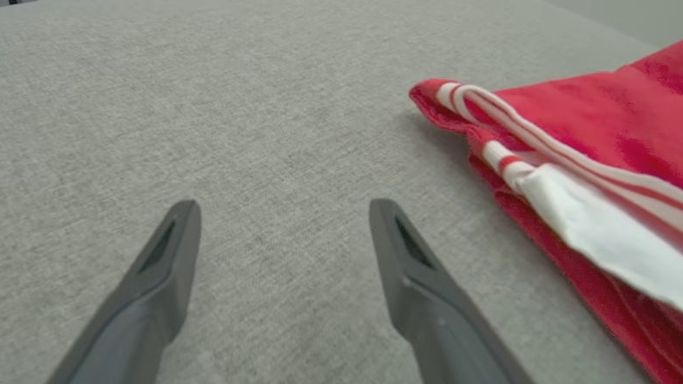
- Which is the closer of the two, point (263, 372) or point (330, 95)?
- Should be point (263, 372).
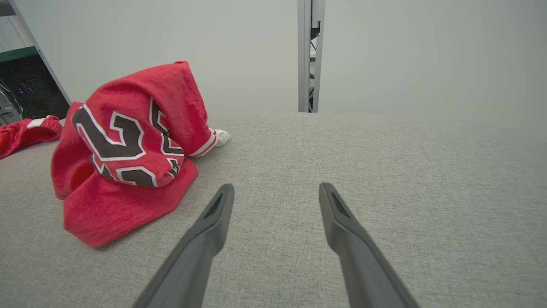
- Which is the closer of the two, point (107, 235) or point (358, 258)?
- Should be point (358, 258).
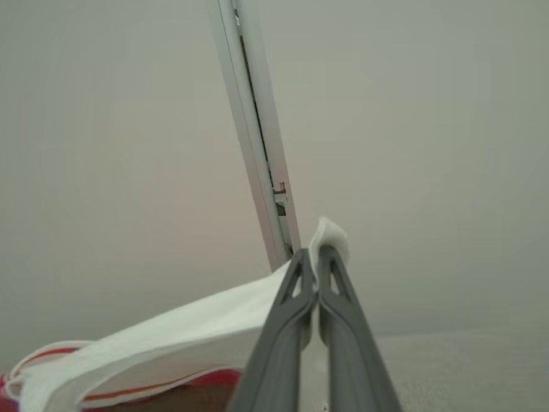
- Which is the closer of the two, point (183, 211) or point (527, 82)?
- Should be point (527, 82).
